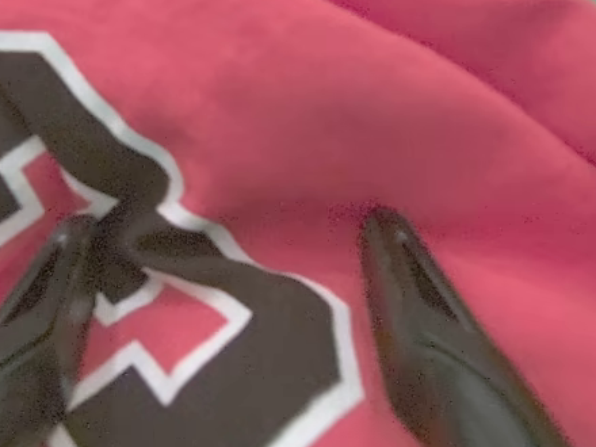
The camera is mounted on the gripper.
From where the picture was taken, the spot at pixel [31, 253] is about 3.7 in away.
The z-distance from the camera to the spot at pixel [329, 313] is 3.8 in.
By my estimate, the spot at pixel [34, 271] is 3.6 in from the camera.
